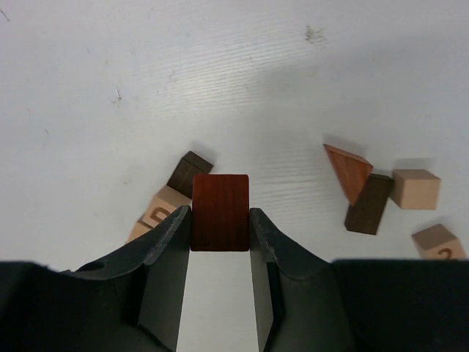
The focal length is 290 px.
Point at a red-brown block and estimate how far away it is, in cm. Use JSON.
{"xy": [220, 197], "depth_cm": 14.5}
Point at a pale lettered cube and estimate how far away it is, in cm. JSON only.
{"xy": [415, 191], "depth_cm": 24.9}
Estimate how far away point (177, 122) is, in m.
0.29
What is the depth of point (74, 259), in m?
0.36
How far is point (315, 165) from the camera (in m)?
0.28
